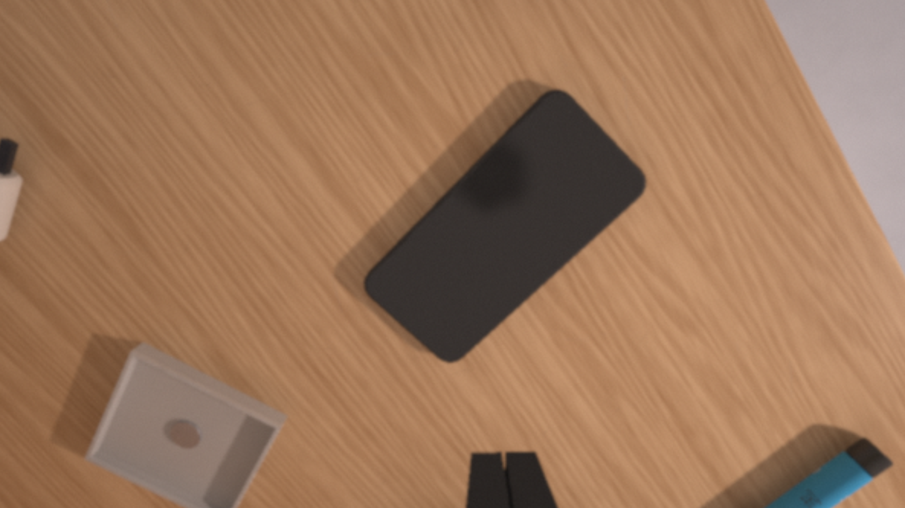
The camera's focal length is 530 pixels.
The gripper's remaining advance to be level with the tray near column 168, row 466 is 17.9 cm.
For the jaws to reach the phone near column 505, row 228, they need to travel 1.8 cm to the right, 1.2 cm up and 16.6 cm forward.
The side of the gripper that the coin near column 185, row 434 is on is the left.
